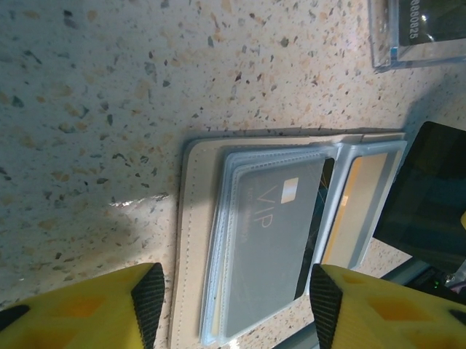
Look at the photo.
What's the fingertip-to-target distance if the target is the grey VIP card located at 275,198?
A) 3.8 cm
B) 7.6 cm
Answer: A)
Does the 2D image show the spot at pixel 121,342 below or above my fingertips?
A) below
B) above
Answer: A)
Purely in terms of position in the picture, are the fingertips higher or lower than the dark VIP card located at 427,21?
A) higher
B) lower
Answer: B)
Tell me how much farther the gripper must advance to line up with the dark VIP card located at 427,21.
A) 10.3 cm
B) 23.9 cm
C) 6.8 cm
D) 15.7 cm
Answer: C)
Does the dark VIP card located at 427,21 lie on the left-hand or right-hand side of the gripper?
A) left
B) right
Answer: B)
